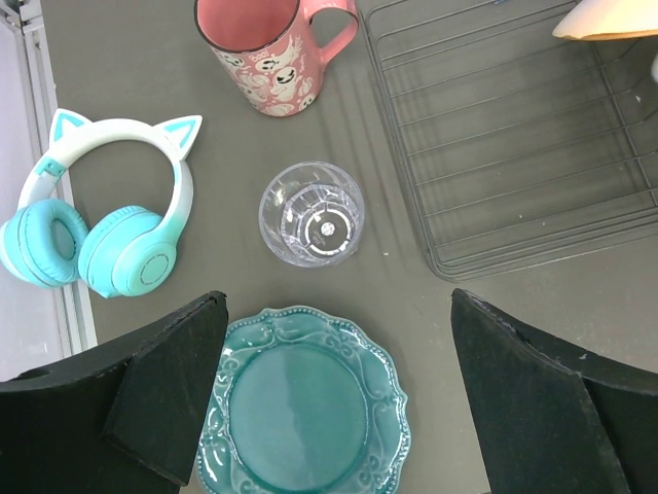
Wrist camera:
Operator: Which of the two, the teal scalloped plate at 306,417 or the teal cat-ear headphones, is farther from the gripper's fingertips right now?
Robot: teal cat-ear headphones
Operator: Out of the dish rack at 521,129 and the pink mug, which is closer to where the gripper's fingertips are?
Robot: pink mug
